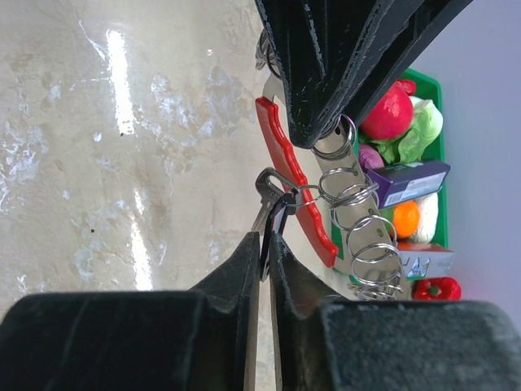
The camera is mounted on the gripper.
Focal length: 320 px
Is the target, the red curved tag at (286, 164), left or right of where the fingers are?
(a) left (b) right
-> b
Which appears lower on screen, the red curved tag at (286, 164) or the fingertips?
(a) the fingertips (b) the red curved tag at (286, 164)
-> a
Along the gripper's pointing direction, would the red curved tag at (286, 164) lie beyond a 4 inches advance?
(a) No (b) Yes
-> a
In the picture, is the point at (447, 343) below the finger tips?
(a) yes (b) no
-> a
